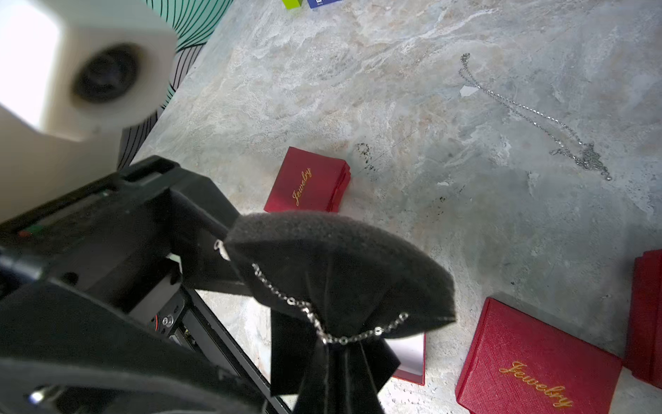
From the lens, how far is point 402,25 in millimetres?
341

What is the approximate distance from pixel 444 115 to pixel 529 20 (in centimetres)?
14.5

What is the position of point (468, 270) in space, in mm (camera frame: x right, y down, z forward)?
(136, 58, 234)

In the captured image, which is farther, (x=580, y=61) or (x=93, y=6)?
(x=580, y=61)

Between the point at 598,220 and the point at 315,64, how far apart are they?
0.388 metres

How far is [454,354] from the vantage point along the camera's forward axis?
221 mm

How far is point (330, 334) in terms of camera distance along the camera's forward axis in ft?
0.279

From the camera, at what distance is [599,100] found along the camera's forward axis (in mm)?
231

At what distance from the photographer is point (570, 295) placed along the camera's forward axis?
0.663ft

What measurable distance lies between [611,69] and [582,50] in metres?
0.034

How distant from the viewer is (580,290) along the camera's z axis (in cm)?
20.0

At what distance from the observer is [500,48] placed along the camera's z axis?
0.921 feet

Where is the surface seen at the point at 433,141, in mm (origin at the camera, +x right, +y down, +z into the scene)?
(121, -73, 281)

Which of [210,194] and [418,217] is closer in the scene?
[210,194]

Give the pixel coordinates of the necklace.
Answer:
(319, 327)

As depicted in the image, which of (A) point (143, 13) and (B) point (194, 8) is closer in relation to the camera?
(A) point (143, 13)

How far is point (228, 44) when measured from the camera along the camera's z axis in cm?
49.2

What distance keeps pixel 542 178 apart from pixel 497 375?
0.573 ft
